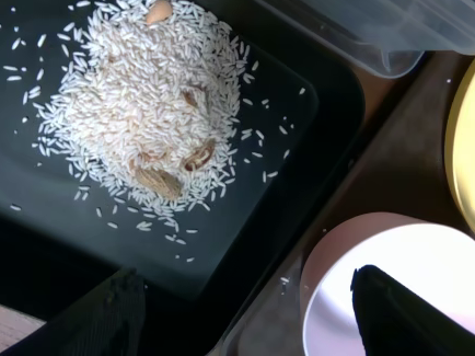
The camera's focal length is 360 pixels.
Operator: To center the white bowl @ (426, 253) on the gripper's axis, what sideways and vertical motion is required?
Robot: right: 11.6 cm, down: 8.1 cm
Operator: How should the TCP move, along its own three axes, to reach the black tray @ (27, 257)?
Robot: left: 12.5 cm, down: 6.8 cm, forward: 8.6 cm
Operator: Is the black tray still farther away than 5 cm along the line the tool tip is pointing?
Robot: yes
